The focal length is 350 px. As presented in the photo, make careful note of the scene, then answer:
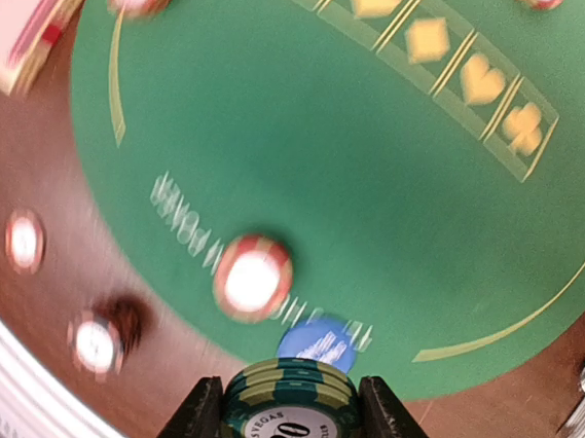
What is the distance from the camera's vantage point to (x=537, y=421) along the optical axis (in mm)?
222

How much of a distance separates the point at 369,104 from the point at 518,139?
0.11 metres

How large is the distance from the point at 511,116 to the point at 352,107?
4.50 inches

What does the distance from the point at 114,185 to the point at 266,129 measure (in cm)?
10.1

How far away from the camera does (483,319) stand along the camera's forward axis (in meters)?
0.21

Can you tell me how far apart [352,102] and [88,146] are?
16.8 centimetres

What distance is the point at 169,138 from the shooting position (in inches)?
7.72

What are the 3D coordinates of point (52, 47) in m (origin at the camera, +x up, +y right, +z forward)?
(0.124, -0.174, 0.190)

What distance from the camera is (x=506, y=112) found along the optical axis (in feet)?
0.65

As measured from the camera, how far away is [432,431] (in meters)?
0.22

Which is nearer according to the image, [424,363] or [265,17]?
[265,17]

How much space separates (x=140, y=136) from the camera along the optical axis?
19.6 centimetres

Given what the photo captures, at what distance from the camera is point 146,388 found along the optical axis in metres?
0.21

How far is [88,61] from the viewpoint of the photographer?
190mm

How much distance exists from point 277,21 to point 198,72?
0.190 feet

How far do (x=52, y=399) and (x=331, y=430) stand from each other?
0.853 feet

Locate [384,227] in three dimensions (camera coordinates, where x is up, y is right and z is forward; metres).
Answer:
(-0.005, 0.054, 0.203)

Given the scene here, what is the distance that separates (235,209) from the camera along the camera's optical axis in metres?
0.20

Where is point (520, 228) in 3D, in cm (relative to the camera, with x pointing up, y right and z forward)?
(-0.8, 15.7, 20.5)
